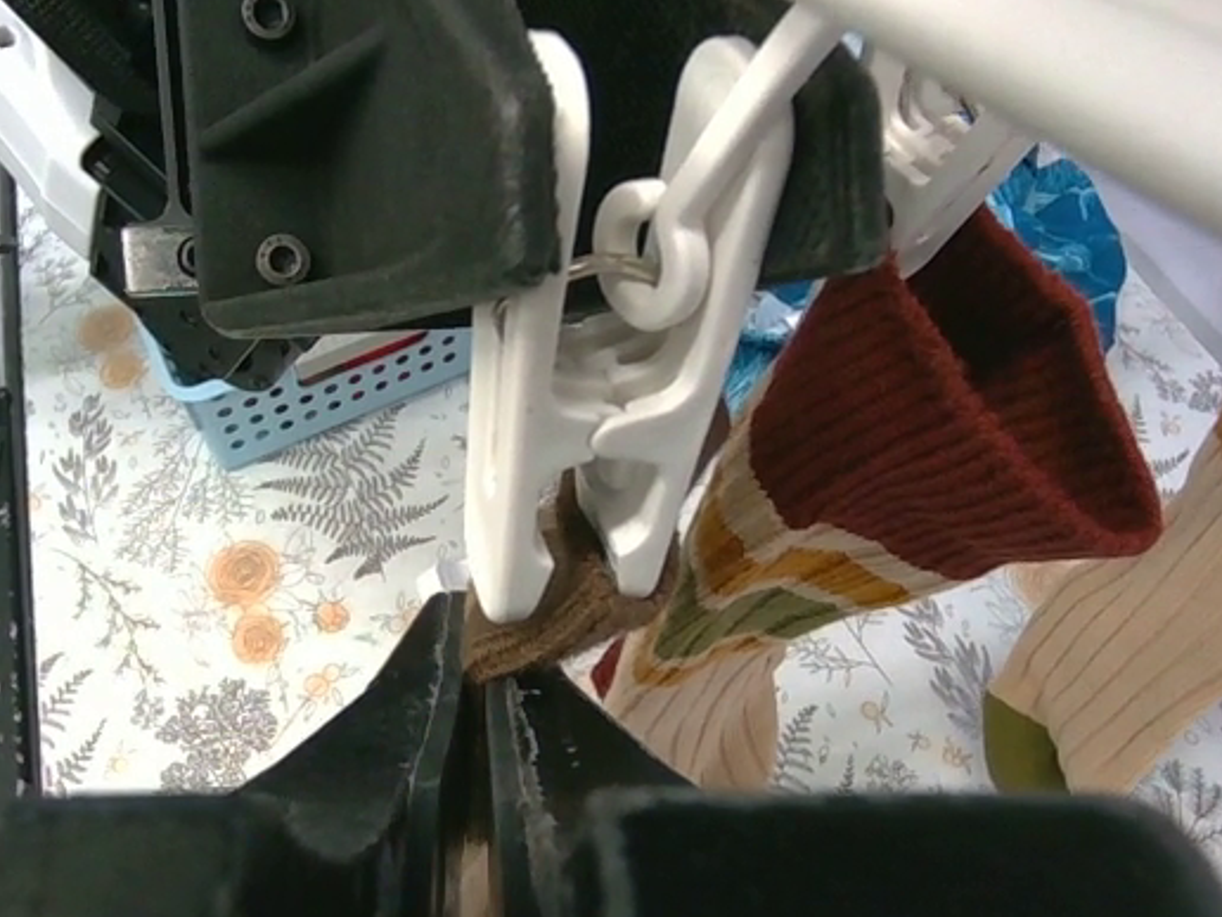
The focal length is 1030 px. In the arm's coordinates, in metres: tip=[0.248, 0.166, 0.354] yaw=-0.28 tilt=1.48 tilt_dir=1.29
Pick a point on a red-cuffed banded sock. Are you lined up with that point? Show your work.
Red-cuffed banded sock: pixel (938, 415)
Where the gripper would land if lowered vertically: (477, 611)
Gap right in the image ≈ 0.063 m
Gap up in the image ≈ 0.018 m
Image right, in the arm's axes = (cos(yaw), sin(yaw)) = (cos(-0.28), sin(-0.28)) = (0.961, -0.276)
Image up, in the arm's axes = (-sin(yaw), cos(yaw)) = (0.276, 0.961)
Move = gap right · image right + gap up · image up = 0.063 · (0.961, -0.276) + 0.018 · (0.276, 0.961) = (0.066, 0.000) m
Target = tip + move = (0.248, 0.166) + (0.066, 0.000) = (0.314, 0.166) m
Length of the move = √(0.066² + 0.000²) = 0.066 m
Lined up (within 0.02 m)? 0.066 ≥ 0.02, so no
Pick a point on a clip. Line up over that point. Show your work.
Clip: pixel (583, 415)
Where the gripper would land if lowered vertically: (477, 611)
Gap right in the image ≈ 0.012 m
Gap up in the image ≈ -0.015 m, ignoring height (the point only appears above the landing spot because of the viewpoint)
Image right, in the arm's axes = (cos(yaw), sin(yaw)) = (cos(-0.28), sin(-0.28)) = (0.961, -0.276)
Image up, in the arm's axes = (-sin(yaw), cos(yaw)) = (0.276, 0.961)
Move = gap right · image right + gap up · image up = 0.012 · (0.961, -0.276) + (-0.015) · (0.276, 0.961) = (0.007, -0.018) m
Target = tip + move = (0.248, 0.166) + (0.007, -0.018) = (0.255, 0.148) m
Length of the move = √(0.007² + (-0.018)²) = 0.019 m
Lined up to begin with (within 0.02 m)? 0.019 < 0.02, so yes
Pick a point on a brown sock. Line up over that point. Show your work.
Brown sock: pixel (564, 593)
Where the gripper would land if lowered vertically: (477, 611)
Gap right in the image ≈ 0.010 m
Gap up in the image ≈ -0.021 m
Image right, in the arm's axes = (cos(yaw), sin(yaw)) = (cos(-0.28), sin(-0.28)) = (0.961, -0.276)
Image up, in the arm's axes = (-sin(yaw), cos(yaw)) = (0.276, 0.961)
Move = gap right · image right + gap up · image up = 0.010 · (0.961, -0.276) + (-0.021) · (0.276, 0.961) = (0.004, -0.023) m
Target = tip + move = (0.248, 0.166) + (0.004, -0.023) = (0.252, 0.143) m
Length of the move = √(0.004² + (-0.023)²) = 0.023 m
Lined up to begin with (within 0.02 m)? 0.023 ≥ 0.02, so no
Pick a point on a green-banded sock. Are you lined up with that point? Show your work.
Green-banded sock: pixel (1199, 593)
Where the gripper would land if lowered vertically: (477, 611)
Gap right in the image ≈ 0.207 m
Gap up in the image ≈ 0.075 m
Image right, in the arm's axes = (cos(yaw), sin(yaw)) = (cos(-0.28), sin(-0.28)) = (0.961, -0.276)
Image up, in the arm's axes = (-sin(yaw), cos(yaw)) = (0.276, 0.961)
Move = gap right · image right + gap up · image up = 0.207 · (0.961, -0.276) + 0.075 · (0.276, 0.961) = (0.220, 0.015) m
Target = tip + move = (0.248, 0.166) + (0.220, 0.015) = (0.468, 0.181) m
Length of the move = √(0.220² + 0.015²) = 0.221 m
Lined up (within 0.02 m)? 0.221 ≥ 0.02, so no
